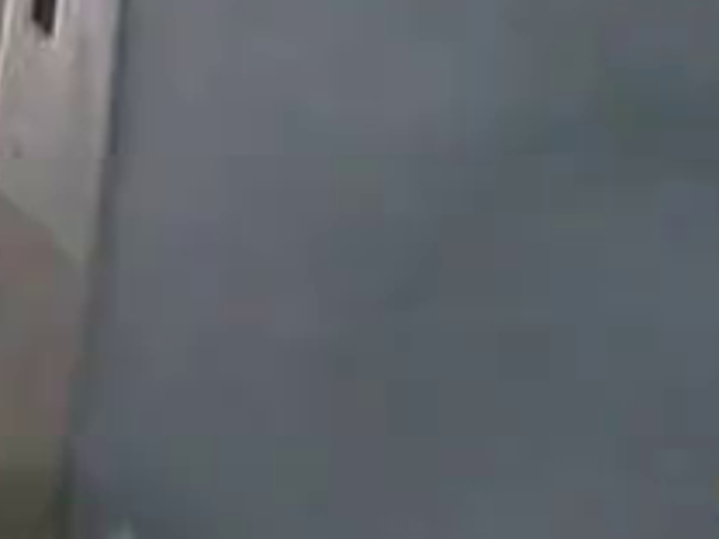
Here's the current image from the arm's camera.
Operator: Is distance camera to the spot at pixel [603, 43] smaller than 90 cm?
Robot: Yes.
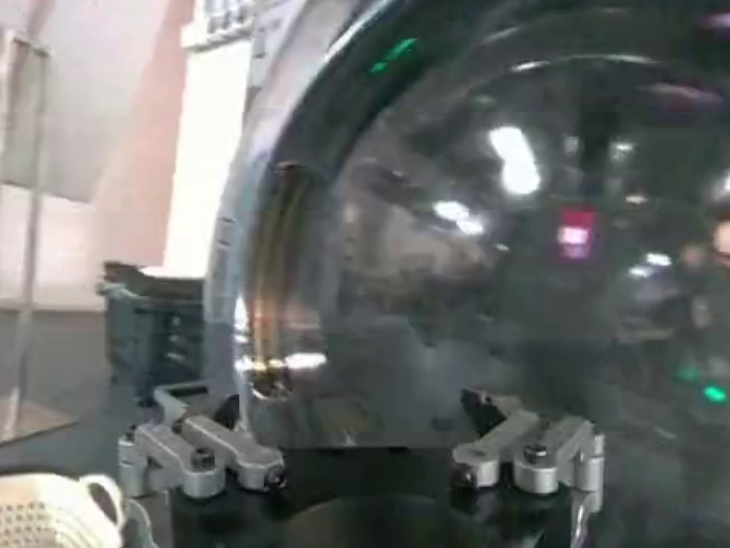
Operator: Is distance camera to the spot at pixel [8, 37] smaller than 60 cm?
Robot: No.
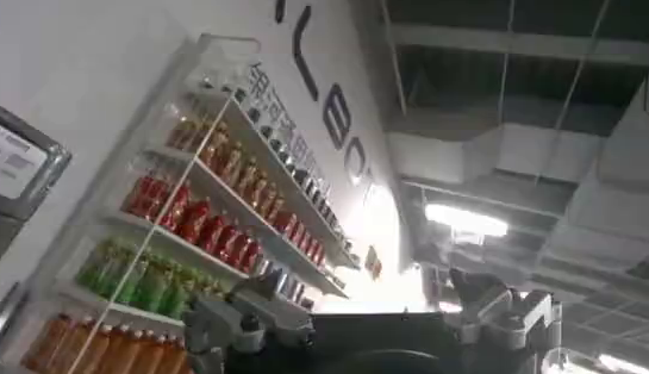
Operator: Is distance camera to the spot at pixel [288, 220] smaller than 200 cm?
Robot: No.
